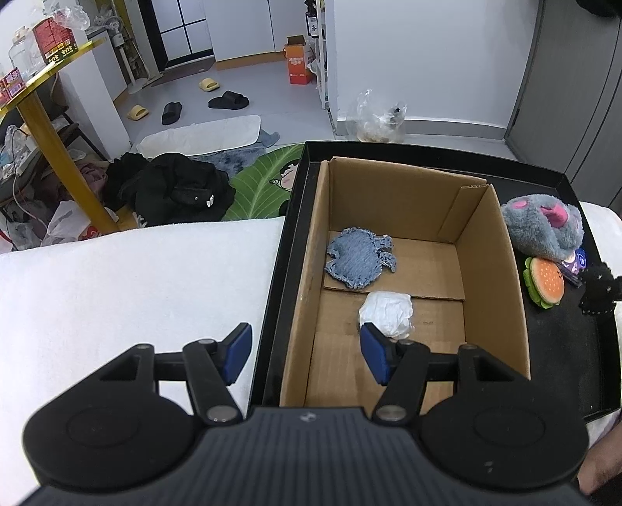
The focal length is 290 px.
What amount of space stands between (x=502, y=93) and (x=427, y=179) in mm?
1284

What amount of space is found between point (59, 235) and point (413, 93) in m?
1.463

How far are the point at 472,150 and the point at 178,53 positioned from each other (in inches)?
103.19

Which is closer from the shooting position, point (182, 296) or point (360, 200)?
point (360, 200)

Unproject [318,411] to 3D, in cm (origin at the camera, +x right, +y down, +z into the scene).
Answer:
(0.3, 3.5, 6.0)

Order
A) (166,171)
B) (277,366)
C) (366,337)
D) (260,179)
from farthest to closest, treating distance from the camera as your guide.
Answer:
(260,179) > (166,171) > (277,366) > (366,337)

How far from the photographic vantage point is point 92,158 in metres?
1.024

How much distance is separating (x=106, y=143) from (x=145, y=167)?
1.970ft

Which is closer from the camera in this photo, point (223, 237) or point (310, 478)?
point (310, 478)

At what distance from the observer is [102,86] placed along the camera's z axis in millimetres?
962

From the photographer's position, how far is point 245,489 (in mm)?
38

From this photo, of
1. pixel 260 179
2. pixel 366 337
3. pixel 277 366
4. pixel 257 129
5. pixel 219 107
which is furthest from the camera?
pixel 219 107

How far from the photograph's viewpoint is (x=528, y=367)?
0.426 feet

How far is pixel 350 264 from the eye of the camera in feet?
0.846

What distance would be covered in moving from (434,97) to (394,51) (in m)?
0.281

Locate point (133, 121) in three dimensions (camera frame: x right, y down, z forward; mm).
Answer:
(-1160, -922, 1518)

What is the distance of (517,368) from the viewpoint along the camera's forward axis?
0.140m

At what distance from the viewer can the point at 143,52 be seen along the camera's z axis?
6.121ft

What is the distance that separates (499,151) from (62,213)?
186.3 centimetres

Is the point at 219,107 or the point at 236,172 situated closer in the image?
the point at 236,172

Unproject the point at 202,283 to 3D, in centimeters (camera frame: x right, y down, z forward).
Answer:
(-10.9, 2.5, 29.0)

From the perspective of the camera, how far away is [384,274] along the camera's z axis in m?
0.266

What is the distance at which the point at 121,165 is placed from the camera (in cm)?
107.9
